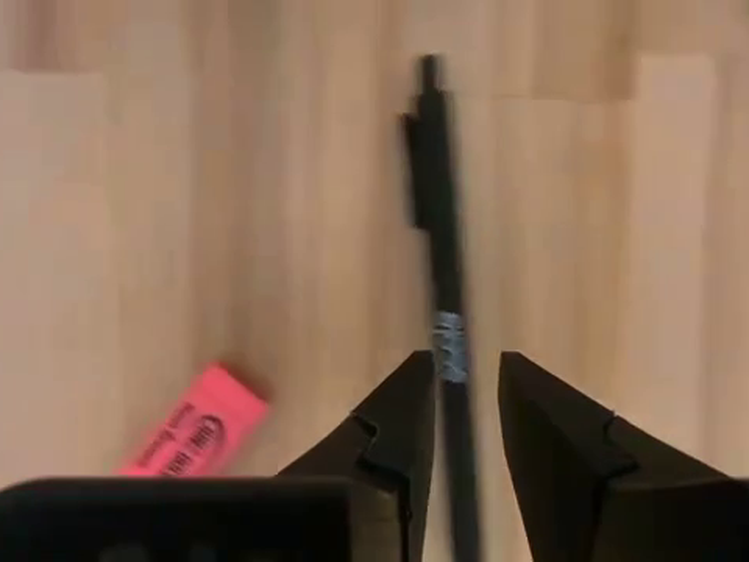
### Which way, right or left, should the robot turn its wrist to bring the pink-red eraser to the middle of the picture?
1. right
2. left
2.

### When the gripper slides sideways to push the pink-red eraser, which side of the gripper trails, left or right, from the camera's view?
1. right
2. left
1.

